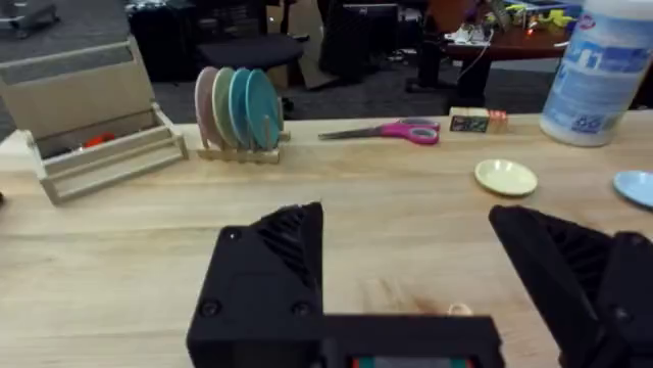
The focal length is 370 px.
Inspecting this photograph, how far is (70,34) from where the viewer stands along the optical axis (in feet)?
11.391

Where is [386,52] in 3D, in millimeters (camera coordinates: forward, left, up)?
(3355, -566, 1216)

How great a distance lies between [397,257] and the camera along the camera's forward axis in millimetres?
411

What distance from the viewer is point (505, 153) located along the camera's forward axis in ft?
1.885

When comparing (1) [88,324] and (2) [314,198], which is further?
(2) [314,198]

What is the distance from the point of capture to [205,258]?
410 millimetres

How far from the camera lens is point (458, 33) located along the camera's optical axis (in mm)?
1380

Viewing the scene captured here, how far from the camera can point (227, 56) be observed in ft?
6.303

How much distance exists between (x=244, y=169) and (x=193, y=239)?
0.482 feet

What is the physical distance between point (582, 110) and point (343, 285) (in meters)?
0.463

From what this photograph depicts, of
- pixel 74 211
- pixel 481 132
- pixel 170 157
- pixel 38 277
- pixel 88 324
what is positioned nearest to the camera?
pixel 88 324

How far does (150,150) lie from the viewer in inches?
21.70

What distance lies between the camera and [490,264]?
0.401 metres

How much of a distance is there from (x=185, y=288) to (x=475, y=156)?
0.446m

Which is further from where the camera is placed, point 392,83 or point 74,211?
point 392,83

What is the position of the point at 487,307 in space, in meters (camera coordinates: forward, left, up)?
(0.360, -0.159, -0.116)

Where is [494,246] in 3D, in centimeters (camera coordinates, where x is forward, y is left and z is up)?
(42.2, -19.4, -6.7)

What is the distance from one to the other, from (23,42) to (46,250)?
3911 mm

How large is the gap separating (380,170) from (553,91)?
1.054ft

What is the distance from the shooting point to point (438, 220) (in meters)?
0.457

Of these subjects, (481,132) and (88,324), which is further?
(481,132)

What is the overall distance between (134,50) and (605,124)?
28.64 inches

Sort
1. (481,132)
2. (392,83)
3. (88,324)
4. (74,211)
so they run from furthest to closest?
(392,83) → (481,132) → (74,211) → (88,324)
